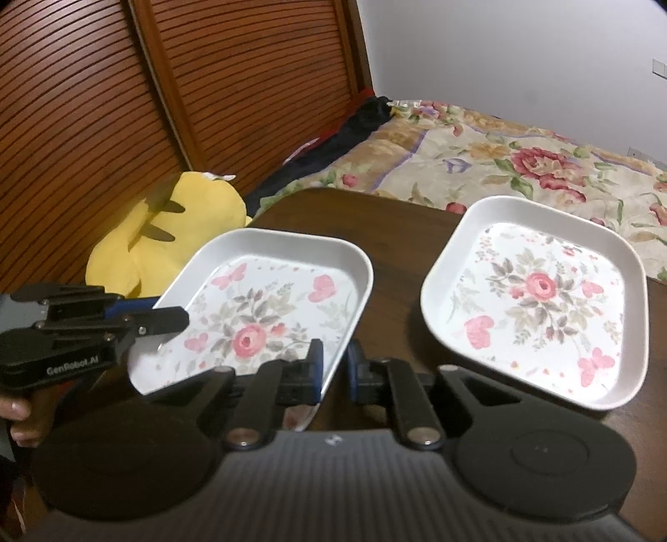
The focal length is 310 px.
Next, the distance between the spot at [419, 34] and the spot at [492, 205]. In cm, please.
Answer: 173.4 cm
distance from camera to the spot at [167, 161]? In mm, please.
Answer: 591 mm
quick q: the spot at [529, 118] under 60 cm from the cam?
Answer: No
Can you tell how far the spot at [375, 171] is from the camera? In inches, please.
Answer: 30.2 in
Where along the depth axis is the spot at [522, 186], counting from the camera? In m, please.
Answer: 0.666 m
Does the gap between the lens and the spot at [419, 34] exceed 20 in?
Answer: Yes
